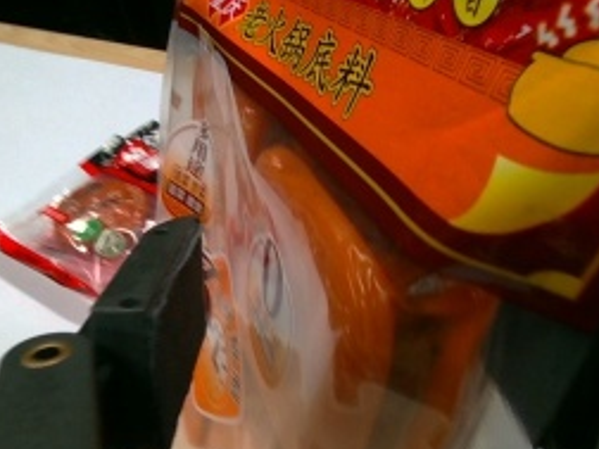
I need to know which of point 143,131 and point 162,22 is farther from the camera. -> Point 162,22.
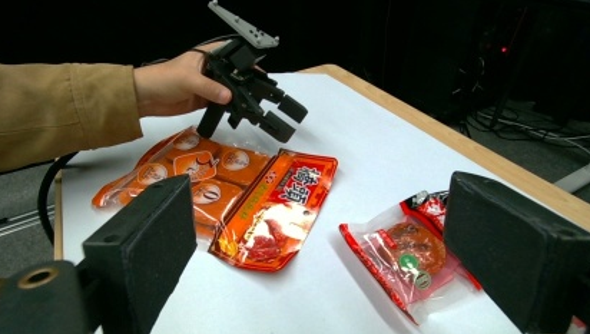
I need to know which of point 479,129 and point 202,48 is farther from the camera. -> Point 479,129.
